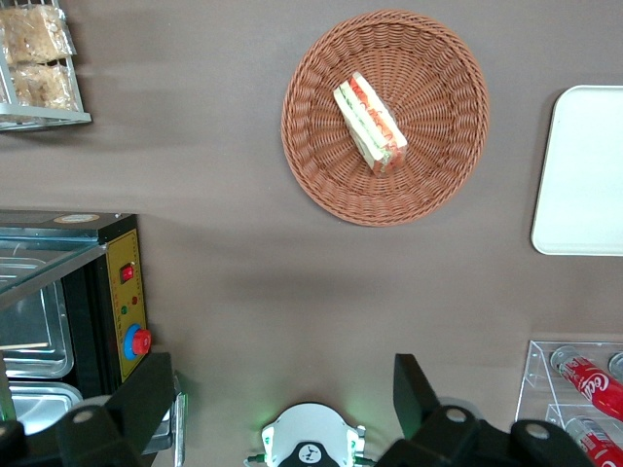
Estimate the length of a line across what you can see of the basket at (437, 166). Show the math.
Real size ≈ 29.1 cm
Edge pixels: (281, 118), (488, 118)
Size in the image = 488 - 281 = 207 px
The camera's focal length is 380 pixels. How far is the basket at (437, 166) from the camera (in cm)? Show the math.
Distance = focal length * real size / size in the image = 380 * 29.1 / 207 = 53.4 cm
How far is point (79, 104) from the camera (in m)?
0.567
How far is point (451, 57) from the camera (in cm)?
51.7
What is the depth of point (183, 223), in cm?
63.5
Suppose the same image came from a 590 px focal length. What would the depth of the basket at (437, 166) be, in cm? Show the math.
Distance = focal length * real size / size in the image = 590 * 29.1 / 207 = 82.9 cm
